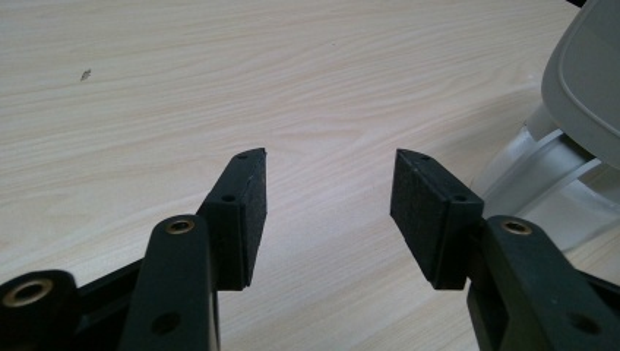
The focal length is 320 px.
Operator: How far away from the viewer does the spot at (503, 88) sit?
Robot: roughly 33.5 centimeters
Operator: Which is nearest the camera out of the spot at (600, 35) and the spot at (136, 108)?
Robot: the spot at (600, 35)
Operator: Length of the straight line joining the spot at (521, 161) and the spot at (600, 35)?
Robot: roughly 5.8 centimeters
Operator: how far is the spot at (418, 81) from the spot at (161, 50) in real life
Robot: roughly 25.3 centimeters
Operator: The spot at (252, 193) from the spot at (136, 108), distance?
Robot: roughly 20.6 centimeters
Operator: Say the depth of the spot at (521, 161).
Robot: roughly 15.5 centimeters
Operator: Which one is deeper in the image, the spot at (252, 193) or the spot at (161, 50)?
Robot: the spot at (161, 50)
